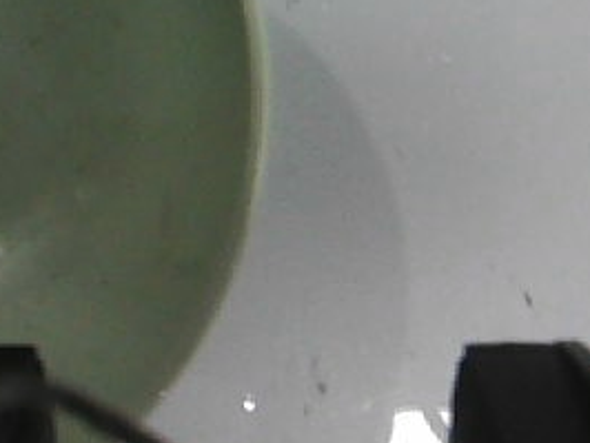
The z-distance from the camera to the spot at (324, 260) is 224 mm.
The camera depth at the spot at (473, 399) is 105 mm.
In camera coordinates, the spot at (156, 149) has a depth of 213 mm.
Straight-line distance, the spot at (56, 342) to the spot at (324, 260): 57 mm.
The range from the camera to the spot at (56, 342) is 222 mm.
